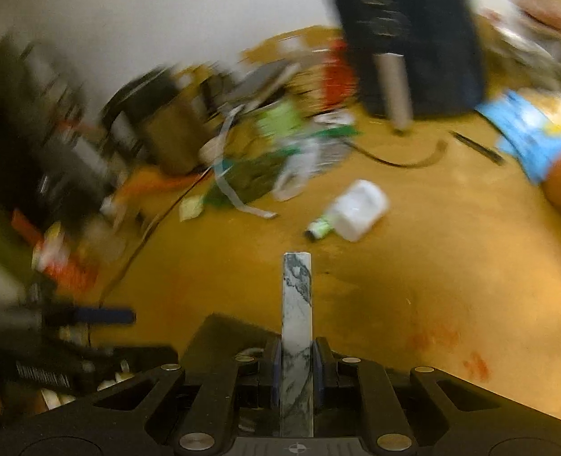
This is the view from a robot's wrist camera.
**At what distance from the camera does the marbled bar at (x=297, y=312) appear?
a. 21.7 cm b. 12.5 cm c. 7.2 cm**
b

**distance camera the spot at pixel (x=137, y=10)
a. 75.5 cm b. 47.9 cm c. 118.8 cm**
c

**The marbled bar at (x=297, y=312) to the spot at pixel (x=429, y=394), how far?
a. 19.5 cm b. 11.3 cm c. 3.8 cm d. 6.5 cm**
d

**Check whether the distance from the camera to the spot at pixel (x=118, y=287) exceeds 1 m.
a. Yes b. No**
b

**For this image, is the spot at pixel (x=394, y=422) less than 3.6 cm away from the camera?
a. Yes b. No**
b

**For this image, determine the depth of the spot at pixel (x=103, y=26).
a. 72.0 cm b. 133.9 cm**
b

